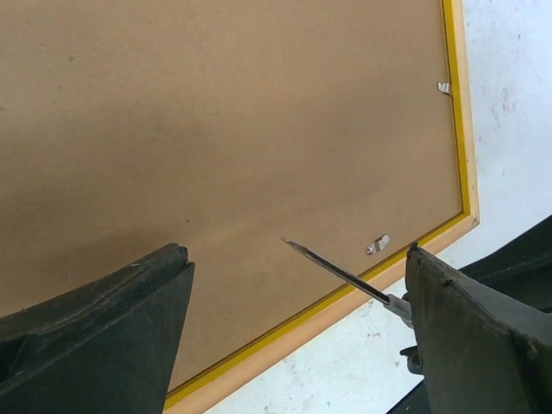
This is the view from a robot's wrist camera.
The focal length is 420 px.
Of point x=98, y=300 and point x=358, y=190, the one in front from the camera's view is point x=98, y=300.
Taking depth into account, point x=11, y=39 and point x=93, y=216 are 7.7 centimetres apart.
From the camera, point x=11, y=39 is more distant than point x=187, y=264 by 2.4 centimetres.
Seen from the camera, point x=510, y=117 lies at a depth of 41.4 centimetres.
Measured from the camera, point x=93, y=216 is 19.5 centimetres away.
Point x=358, y=190 and point x=98, y=300 are 22.2 centimetres apart.
The distance from the camera to point x=122, y=109 is 19.6 centimetres.
